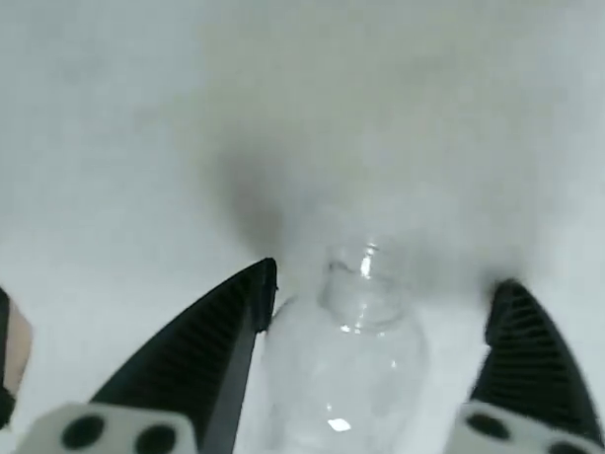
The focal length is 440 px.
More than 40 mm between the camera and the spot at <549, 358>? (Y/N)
Y
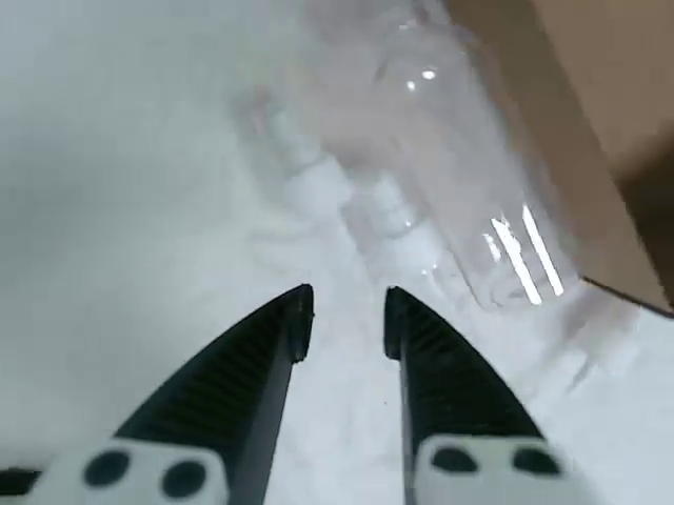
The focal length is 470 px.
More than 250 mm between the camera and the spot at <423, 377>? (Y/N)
N
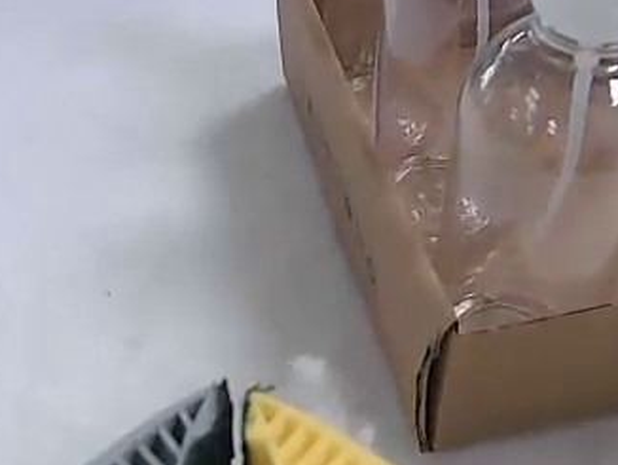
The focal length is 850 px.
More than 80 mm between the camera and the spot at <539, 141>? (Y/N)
Y
